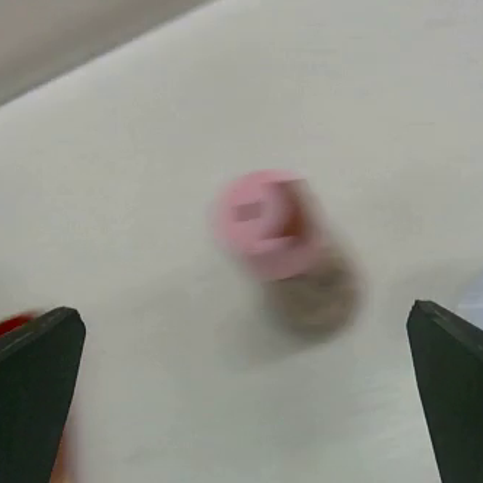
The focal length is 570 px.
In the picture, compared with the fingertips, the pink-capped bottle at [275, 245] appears higher.
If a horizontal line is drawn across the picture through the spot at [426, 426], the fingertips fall above it.
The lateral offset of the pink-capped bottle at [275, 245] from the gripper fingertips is 1.2 cm to the right.
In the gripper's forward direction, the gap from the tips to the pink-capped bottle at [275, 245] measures 9.5 cm.
